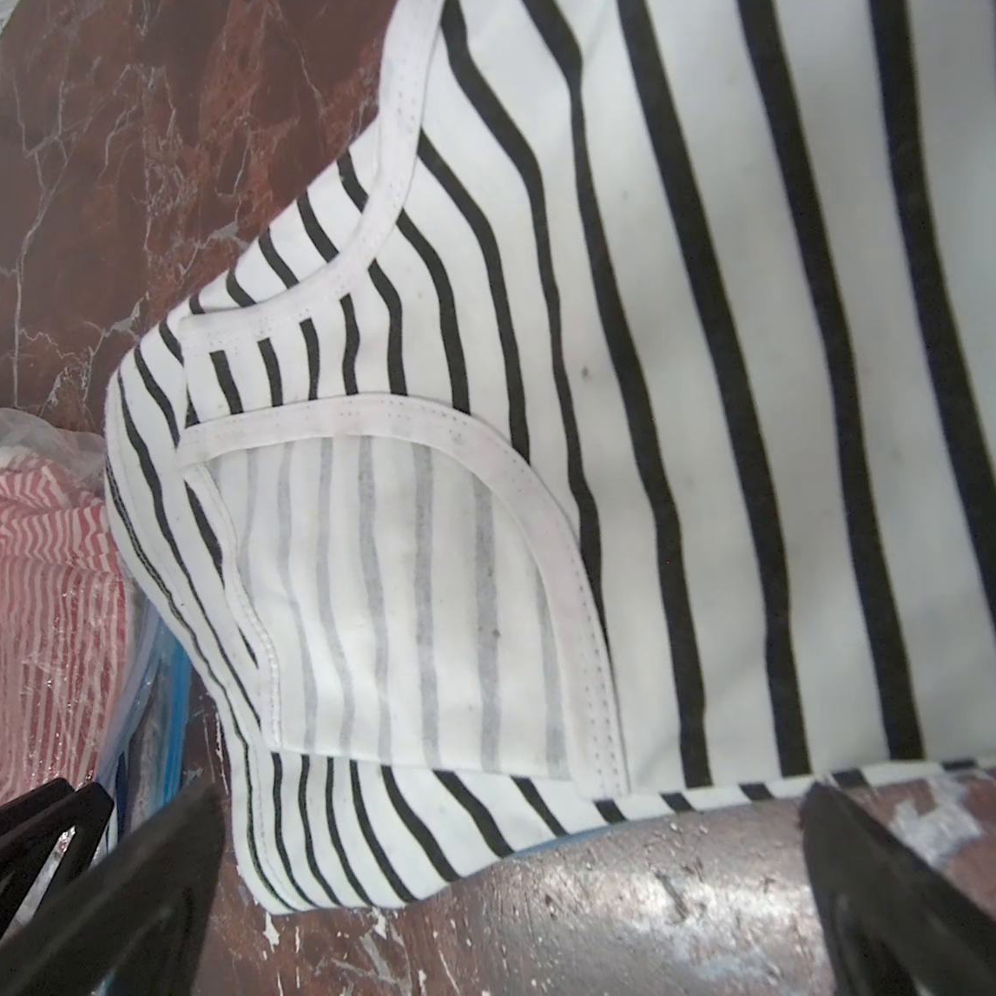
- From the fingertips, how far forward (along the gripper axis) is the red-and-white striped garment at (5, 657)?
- 18.7 centimetres in the pointing direction.
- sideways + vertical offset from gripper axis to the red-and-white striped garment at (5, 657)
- Move the gripper 28.1 centimetres to the left and 14.3 centimetres down.
